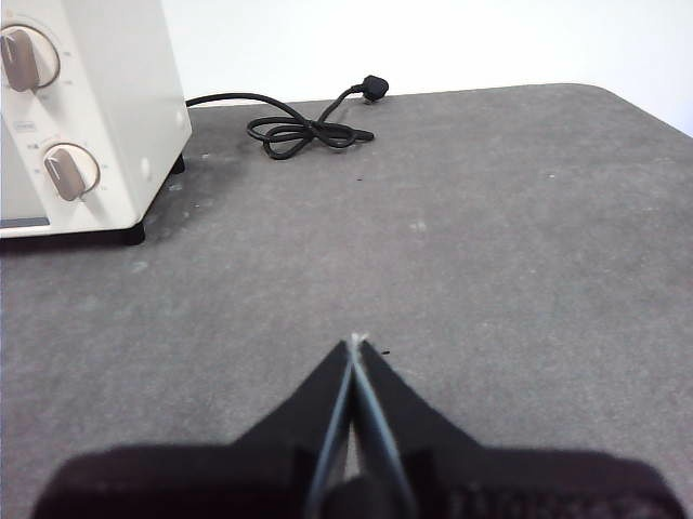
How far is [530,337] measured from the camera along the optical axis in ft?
0.995

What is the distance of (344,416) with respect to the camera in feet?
0.339

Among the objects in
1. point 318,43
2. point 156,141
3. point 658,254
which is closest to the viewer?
point 658,254

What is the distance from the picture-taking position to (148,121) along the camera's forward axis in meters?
0.413

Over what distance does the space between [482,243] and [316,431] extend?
1.089ft

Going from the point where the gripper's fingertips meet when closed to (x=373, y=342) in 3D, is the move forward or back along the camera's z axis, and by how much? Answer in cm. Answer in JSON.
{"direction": "forward", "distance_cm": 17.0}

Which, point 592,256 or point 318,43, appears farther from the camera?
point 318,43

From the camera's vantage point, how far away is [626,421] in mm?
252

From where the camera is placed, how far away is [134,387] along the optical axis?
0.279 metres

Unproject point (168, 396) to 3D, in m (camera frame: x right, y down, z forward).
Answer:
(-0.104, 0.077, 0.274)

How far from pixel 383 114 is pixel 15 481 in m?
0.572

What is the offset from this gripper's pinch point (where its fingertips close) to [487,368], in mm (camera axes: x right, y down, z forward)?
(77, 38, 150)

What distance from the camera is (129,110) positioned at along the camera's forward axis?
376 millimetres

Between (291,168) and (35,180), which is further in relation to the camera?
(291,168)

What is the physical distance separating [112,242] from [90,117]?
0.119 m

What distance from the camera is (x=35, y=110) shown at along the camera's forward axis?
317 millimetres

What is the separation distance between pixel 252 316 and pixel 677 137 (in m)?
0.521

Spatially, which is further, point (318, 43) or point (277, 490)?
point (318, 43)

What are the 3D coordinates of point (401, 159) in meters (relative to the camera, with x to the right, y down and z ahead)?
(0.051, -0.110, 0.542)

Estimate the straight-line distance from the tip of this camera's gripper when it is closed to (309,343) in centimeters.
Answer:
17.6

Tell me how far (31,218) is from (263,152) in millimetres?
262

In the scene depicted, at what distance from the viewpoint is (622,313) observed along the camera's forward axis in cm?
31.9

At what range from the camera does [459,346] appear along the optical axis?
299mm

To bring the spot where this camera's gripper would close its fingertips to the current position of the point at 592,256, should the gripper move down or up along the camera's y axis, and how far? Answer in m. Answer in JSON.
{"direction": "up", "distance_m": 0.027}

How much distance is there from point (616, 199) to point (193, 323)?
377mm

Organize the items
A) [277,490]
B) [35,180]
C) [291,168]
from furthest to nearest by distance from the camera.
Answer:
[291,168], [35,180], [277,490]

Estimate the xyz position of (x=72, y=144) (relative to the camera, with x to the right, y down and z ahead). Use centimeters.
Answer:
(-19.3, -7.7, 33.4)
